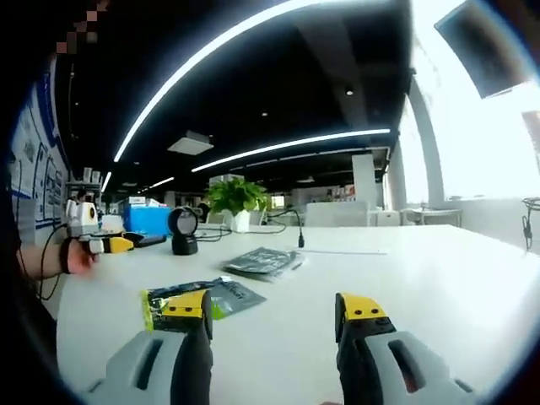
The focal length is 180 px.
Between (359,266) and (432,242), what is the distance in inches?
12.53

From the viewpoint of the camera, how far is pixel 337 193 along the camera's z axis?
17.748 feet

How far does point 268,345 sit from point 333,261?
276 millimetres

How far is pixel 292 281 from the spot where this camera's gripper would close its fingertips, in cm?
16.6

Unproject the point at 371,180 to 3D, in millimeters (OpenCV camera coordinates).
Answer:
(2773, -853, 4947)

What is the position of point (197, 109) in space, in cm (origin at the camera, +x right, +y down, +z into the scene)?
(-156.2, -183.7, 269.2)

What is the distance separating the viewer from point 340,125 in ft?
11.287

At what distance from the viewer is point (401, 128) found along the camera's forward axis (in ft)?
9.817

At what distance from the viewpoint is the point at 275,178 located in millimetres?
5659

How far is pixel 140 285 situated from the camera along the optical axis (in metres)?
0.211

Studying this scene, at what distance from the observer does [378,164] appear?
5129mm

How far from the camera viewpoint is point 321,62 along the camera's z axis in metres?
1.795

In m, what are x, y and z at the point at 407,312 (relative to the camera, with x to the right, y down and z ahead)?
(0.142, 0.118, 0.137)

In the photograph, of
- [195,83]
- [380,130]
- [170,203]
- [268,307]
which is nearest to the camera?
[268,307]

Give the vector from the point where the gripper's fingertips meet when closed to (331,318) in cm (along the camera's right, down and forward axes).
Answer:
(4.3, 6.5, 3.6)

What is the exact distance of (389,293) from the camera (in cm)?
19.4

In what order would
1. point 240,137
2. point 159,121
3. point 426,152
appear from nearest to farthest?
point 426,152 → point 159,121 → point 240,137

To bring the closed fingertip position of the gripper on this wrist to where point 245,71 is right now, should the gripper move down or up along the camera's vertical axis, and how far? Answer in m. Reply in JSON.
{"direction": "up", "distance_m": 1.994}

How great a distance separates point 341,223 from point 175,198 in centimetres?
564.8

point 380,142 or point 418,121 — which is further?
point 380,142

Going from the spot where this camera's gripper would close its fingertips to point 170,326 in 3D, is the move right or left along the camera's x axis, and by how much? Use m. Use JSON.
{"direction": "left", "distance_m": 0.062}

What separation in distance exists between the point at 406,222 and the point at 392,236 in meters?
1.997

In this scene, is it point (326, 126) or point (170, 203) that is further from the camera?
point (170, 203)

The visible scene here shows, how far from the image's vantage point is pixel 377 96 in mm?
2326

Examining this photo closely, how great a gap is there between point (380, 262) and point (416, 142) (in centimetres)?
301.3

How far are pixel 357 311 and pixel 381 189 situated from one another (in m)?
6.135

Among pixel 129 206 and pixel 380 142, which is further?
pixel 380 142
